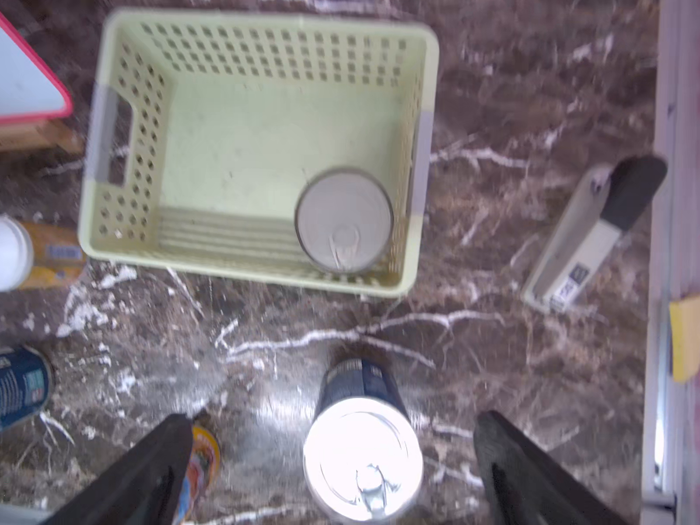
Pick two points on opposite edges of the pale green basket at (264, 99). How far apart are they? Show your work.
True size ≈ 29.8 cm
Edges: (90, 125), (428, 163)
Apparent size = √((428 − 90)² + (163 − 125)²) = 340 px
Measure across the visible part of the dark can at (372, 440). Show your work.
True size ≈ 8.1 cm
Edges: (304, 442), (417, 439)
Apparent size = √((417 − 304)² + (442 − 439)²) = 113 px
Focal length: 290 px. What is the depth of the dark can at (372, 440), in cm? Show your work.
Depth = focal length × true size ÷ apparent size = 290 × 8.1 ÷ 113 = 20.8 cm
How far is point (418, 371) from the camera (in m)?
0.318
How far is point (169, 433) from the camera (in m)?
0.086
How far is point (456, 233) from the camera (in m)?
0.319
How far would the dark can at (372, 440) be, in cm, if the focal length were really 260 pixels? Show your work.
Depth = focal length × true size ÷ apparent size = 260 × 8.1 ÷ 113 = 18.6 cm
